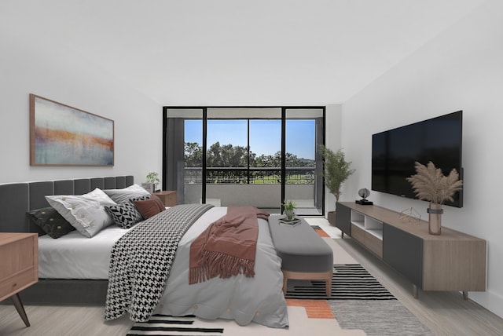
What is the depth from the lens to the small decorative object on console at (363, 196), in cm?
405.9
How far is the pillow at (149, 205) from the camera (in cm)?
299.6
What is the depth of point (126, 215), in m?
2.627
